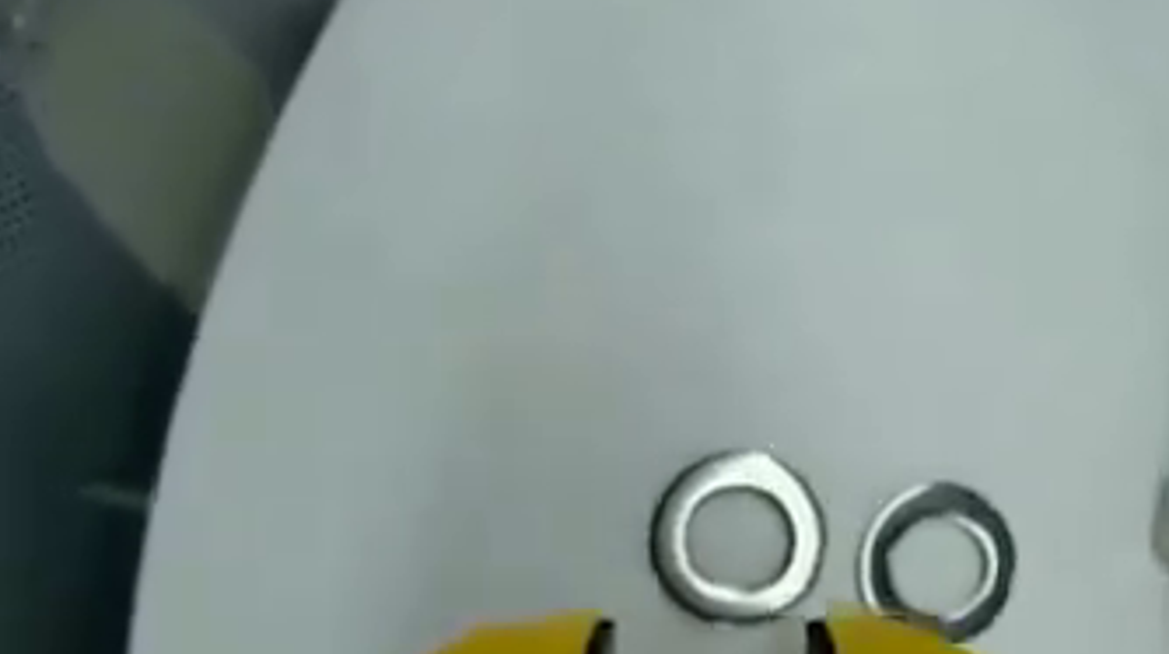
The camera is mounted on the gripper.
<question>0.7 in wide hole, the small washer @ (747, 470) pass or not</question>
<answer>Nope</answer>
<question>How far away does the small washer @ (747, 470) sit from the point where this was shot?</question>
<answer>Depth: 0.151 m.</answer>
